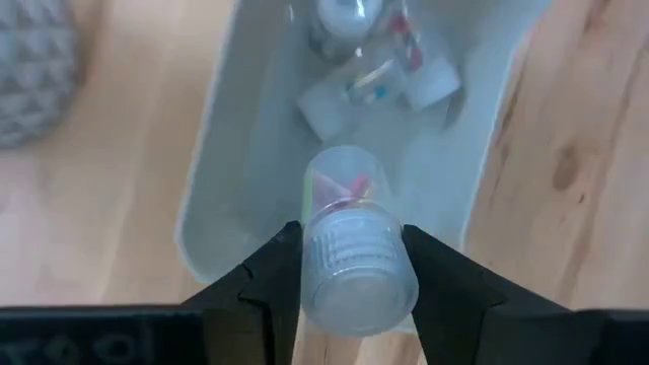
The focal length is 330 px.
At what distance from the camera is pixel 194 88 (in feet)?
0.70

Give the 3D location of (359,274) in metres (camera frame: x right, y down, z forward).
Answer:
(0.008, 0.021, 0.079)

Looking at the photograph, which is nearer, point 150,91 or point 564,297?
point 150,91

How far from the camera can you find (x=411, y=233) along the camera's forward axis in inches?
3.83

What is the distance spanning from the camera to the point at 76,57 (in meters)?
0.20

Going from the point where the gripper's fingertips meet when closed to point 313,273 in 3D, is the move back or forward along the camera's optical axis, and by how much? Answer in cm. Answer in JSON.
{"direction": "back", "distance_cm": 2.6}

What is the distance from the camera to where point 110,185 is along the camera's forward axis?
8.34 inches

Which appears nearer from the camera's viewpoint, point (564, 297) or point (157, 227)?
point (157, 227)

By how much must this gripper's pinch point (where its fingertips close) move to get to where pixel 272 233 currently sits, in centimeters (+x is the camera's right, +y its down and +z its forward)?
(-4.6, 1.3, 10.8)

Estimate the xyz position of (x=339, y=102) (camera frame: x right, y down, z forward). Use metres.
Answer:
(0.008, -0.055, 0.217)

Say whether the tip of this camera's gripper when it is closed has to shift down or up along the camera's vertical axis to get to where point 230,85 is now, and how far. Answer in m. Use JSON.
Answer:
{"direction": "up", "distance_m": 0.068}

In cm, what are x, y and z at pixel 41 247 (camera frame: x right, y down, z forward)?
(-18.5, 4.0, 21.0)

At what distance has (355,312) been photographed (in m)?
0.08

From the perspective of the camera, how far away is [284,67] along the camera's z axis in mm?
214

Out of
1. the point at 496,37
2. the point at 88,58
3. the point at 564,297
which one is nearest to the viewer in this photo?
the point at 496,37

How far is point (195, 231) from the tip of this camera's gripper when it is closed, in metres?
0.08

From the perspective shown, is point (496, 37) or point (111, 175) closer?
point (496, 37)

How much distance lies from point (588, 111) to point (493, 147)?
0.254 feet

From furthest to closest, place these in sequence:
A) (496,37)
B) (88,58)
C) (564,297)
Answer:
(564,297)
(88,58)
(496,37)

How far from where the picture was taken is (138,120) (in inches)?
8.31

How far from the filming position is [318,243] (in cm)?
8.8

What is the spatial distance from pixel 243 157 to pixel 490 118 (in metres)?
0.15

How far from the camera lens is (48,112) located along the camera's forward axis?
194 millimetres

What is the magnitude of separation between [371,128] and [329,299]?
0.515ft

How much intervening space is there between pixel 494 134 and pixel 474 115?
0.06 m

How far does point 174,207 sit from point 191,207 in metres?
0.08

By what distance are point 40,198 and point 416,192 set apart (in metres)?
0.24
